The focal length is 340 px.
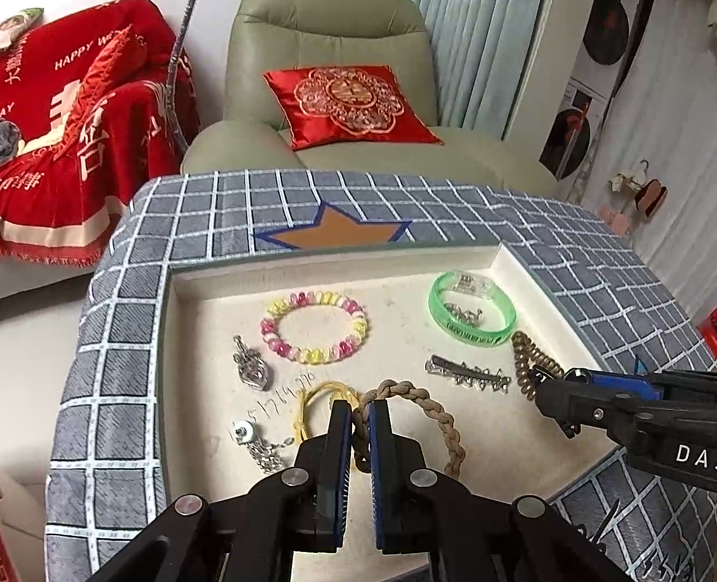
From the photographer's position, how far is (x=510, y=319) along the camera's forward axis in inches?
10.14

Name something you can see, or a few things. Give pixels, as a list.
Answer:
- braided brown cord bracelet (436,409)

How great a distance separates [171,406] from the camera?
156mm

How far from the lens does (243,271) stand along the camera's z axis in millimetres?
235

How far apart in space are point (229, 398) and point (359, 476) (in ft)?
0.285

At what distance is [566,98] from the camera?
1403mm

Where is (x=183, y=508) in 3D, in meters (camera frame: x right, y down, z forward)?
(-0.039, 0.047, 0.057)

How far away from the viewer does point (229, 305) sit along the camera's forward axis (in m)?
0.237

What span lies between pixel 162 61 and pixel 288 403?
4.442 feet

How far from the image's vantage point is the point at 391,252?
0.272 m

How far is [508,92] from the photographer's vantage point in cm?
103.0

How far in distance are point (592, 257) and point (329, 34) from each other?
3.607 feet

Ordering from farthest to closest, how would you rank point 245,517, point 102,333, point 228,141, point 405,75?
point 405,75, point 228,141, point 102,333, point 245,517

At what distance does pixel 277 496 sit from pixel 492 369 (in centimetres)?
20.1

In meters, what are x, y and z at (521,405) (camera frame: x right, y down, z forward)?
(0.113, 0.078, 0.210)

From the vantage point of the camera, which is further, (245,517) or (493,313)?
(493,313)

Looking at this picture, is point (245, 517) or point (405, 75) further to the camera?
point (405, 75)

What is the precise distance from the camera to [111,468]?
13.7cm
